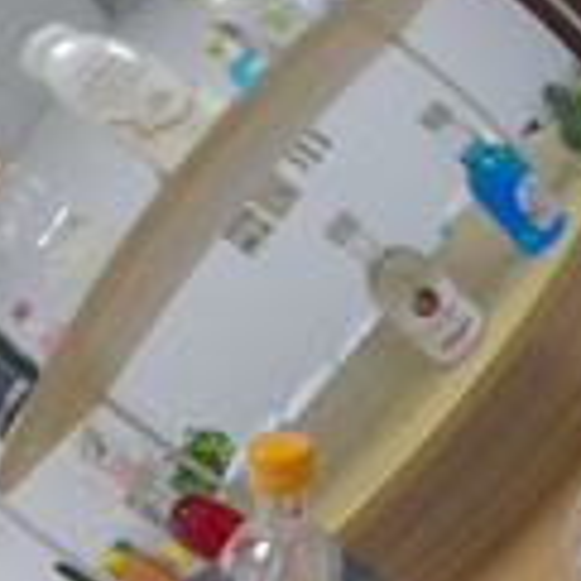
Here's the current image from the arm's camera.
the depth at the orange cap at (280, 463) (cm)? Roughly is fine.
About 8 centimeters from the camera.
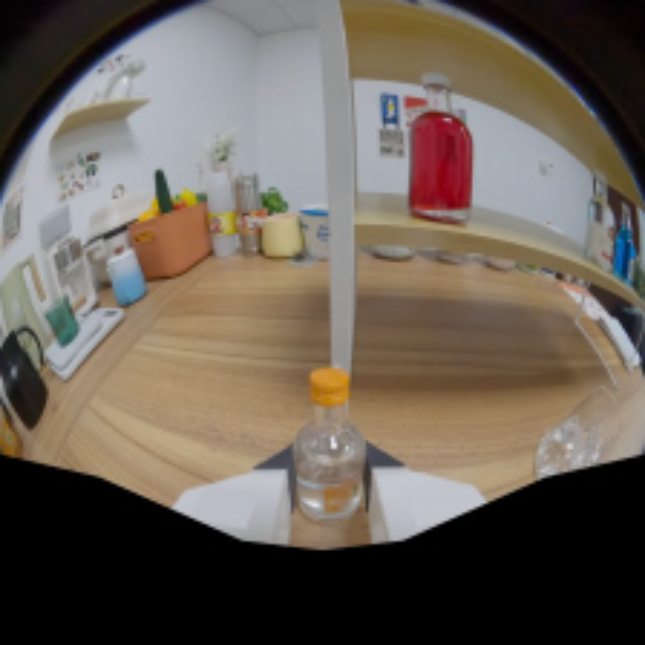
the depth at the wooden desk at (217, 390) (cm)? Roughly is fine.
About 23 centimeters from the camera.
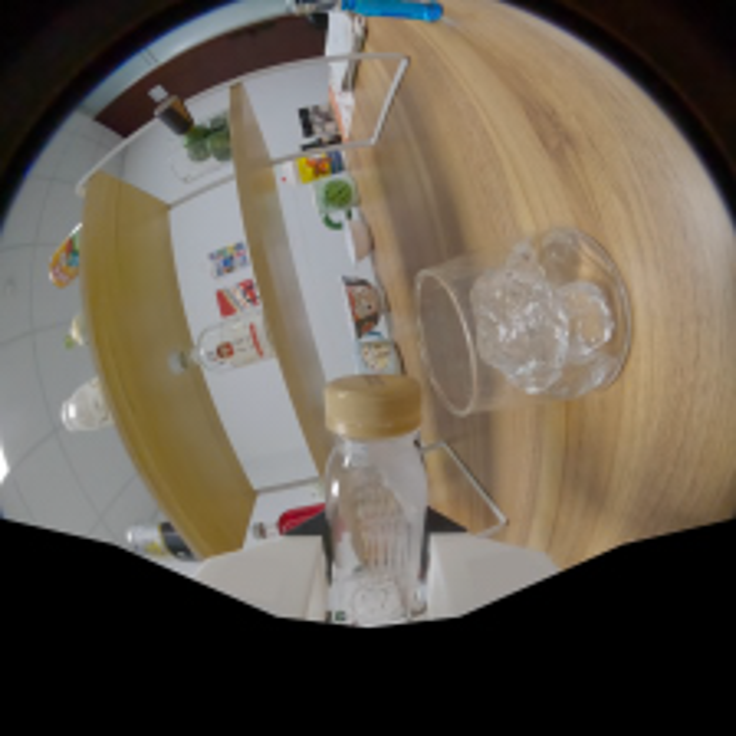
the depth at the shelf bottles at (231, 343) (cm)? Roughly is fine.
About 19 centimeters from the camera.
